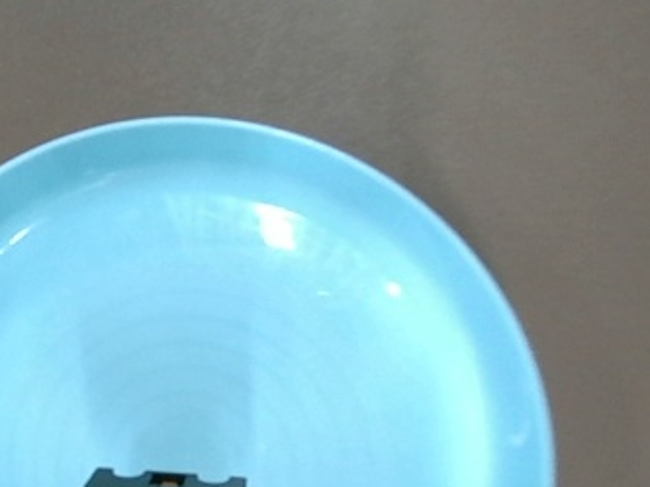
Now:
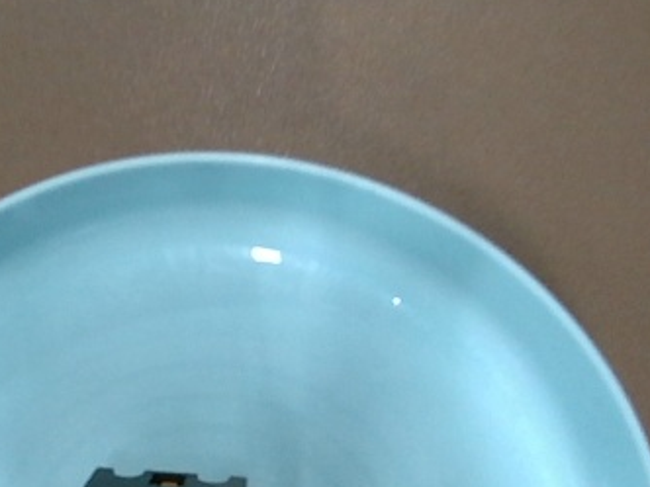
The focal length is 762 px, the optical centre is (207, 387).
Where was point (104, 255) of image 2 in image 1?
[118, 199]
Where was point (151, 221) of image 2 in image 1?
[157, 174]
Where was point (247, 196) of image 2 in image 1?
[234, 157]
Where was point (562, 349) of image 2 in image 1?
[477, 291]
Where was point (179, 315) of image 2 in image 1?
[175, 252]
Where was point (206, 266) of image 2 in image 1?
[199, 213]
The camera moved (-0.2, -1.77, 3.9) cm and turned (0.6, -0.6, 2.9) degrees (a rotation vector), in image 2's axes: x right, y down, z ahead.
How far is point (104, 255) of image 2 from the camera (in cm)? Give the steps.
In image 1: (118, 199)
Lens distortion: small
Corrected for the turn = (118, 199) rotated by (-0.6, 0.6, -2.9) degrees = (117, 212)
Shift in y = 212 − 255 = -43 px
Pixels from centre = 212 − 387 = -175 px
Depth = (focal length × move down − pixels from centre × move ahead) ÷ shift = (762 × (-1.77) − (-175) × 3.9) ÷ (-43) = (-1348.74 − (-682.5)) ÷ (-43) = -666.24 ÷ (-43) = 15.5 cm
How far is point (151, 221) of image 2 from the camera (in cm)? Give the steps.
In image 1: (157, 174)
Lens distortion: small
Corrected for the turn = (157, 174) rotated by (-0.6, 0.6, -2.9) degrees = (155, 185)
Shift in y = 185 − 221 = -36 px
Pixels from centre = 185 − 387 = -202 px
Depth = (focal length × move down − pixels from centre × move ahead) ÷ shift = (762 × (-1.77) − (-202) × 3.9) ÷ (-36) = (-1348.74 − (-787.8)) ÷ (-36) = -560.94 ÷ (-36) = 15.6 cm
